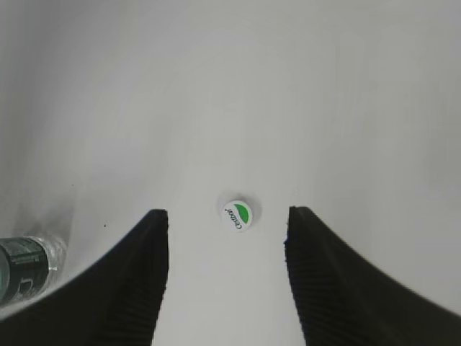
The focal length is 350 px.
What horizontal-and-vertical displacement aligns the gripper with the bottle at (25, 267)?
left by 16.6 centimeters; down by 13.0 centimeters
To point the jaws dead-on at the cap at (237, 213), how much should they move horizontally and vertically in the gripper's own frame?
right by 1.1 centimeters; down by 11.4 centimeters
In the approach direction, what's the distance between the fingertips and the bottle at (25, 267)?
13.5 centimeters
